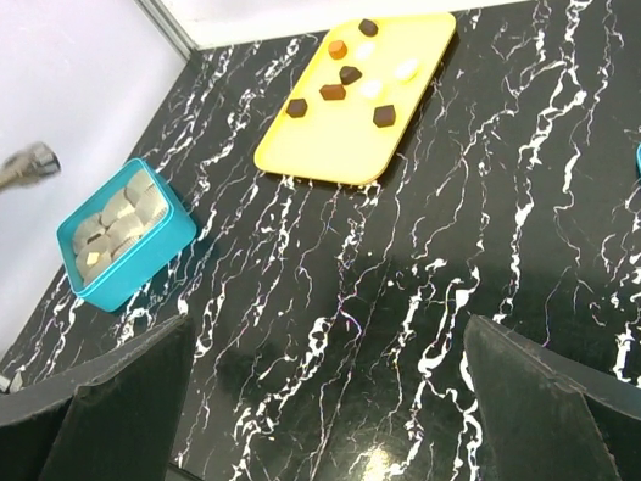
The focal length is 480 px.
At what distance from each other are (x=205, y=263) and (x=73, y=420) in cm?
59.4

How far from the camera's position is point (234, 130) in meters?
0.796

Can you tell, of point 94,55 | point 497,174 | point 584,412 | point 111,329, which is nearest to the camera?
point 584,412

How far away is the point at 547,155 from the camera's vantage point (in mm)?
514

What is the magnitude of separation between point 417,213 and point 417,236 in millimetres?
31

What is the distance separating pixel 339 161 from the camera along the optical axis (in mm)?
646

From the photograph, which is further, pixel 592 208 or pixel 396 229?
pixel 396 229

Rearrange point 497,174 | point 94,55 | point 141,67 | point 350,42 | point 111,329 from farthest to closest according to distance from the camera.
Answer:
point 141,67 → point 94,55 → point 350,42 → point 111,329 → point 497,174

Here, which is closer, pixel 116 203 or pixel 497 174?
pixel 497 174

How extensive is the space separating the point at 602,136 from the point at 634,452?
1.705 ft

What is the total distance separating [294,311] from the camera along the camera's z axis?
55.4 cm

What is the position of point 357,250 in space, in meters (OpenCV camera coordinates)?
(0.044, 0.012, 0.559)

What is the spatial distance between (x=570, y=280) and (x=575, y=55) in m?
0.301

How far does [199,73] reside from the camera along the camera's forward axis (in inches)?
37.51

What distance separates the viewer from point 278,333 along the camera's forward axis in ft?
1.795

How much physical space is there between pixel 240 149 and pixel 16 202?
0.400 m

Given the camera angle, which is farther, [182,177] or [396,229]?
[182,177]

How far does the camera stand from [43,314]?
30.34 inches

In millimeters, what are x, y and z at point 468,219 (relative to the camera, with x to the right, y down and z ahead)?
(161, -22, 515)

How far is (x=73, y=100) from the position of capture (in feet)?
2.874

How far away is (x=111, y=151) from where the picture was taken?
0.938 metres

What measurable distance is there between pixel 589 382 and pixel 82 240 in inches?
32.23

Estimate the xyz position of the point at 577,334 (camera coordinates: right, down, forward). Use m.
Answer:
(0.225, 0.082, 0.406)
